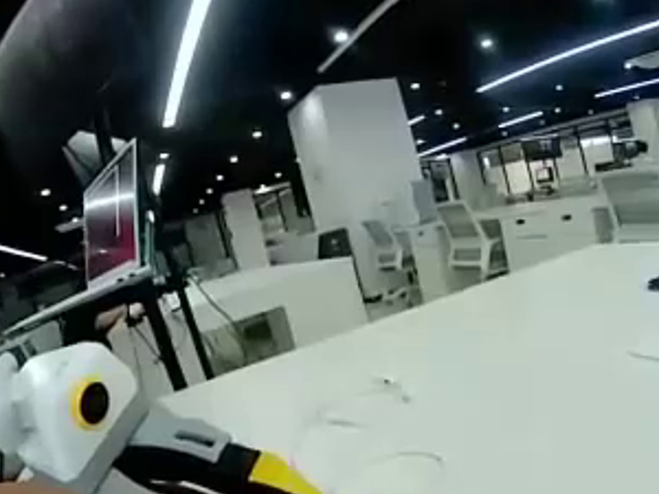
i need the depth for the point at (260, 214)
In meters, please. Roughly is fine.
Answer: ~5.98 m
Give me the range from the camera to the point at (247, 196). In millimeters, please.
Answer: ~5853 mm
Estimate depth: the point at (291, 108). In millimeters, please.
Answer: ~5602 mm
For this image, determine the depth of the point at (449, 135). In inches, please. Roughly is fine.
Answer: ~226 in
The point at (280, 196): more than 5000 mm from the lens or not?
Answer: yes
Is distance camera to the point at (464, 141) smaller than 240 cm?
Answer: no
